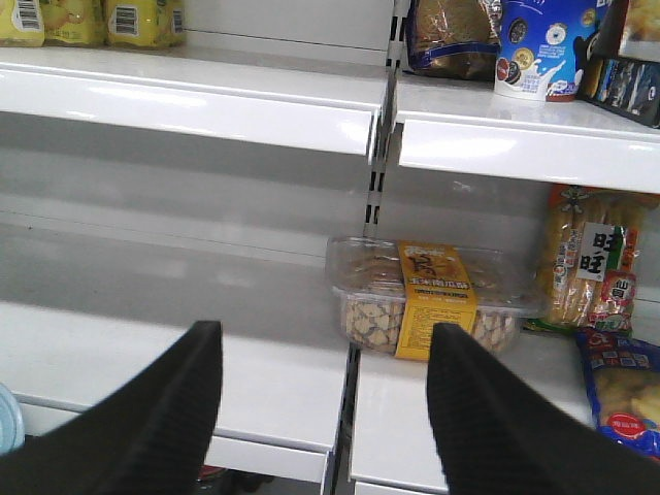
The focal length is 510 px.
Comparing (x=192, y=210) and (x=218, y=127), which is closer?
(x=218, y=127)

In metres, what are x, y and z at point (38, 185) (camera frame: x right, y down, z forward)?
(-0.454, -0.074, 0.800)

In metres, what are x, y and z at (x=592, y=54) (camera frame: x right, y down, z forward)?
(0.224, -0.152, 0.435)

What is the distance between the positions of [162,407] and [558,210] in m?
0.65

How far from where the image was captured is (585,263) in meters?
0.63

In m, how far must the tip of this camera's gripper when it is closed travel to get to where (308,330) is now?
0.50

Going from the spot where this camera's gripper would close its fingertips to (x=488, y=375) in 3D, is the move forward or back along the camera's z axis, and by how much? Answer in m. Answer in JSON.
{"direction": "back", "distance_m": 0.029}

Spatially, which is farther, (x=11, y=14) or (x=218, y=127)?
(x=11, y=14)

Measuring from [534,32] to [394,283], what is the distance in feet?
0.90

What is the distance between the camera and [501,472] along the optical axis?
0.08 meters

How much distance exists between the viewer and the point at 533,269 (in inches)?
27.48

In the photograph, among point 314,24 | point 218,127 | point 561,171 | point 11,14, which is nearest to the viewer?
point 561,171

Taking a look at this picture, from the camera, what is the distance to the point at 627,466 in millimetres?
65

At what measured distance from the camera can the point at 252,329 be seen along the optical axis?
609 mm

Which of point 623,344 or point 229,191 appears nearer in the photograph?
point 623,344

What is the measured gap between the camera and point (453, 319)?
0.53 meters

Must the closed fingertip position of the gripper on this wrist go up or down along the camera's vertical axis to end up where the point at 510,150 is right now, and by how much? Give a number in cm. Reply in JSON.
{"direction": "up", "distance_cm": 7.9}

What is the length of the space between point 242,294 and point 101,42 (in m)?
0.34

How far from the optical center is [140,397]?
8.2 cm

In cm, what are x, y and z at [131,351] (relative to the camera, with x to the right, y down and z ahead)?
(-21.3, 12.8, 55.2)

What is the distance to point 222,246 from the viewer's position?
0.79m

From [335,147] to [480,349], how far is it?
244 mm

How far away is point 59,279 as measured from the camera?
2.228 feet

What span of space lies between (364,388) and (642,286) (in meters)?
0.45

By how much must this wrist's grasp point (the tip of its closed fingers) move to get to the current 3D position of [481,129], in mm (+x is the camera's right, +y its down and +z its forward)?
(89, -91, 180)

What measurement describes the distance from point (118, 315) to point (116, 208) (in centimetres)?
23.9

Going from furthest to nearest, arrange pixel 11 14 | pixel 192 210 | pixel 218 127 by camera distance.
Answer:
pixel 192 210 → pixel 11 14 → pixel 218 127
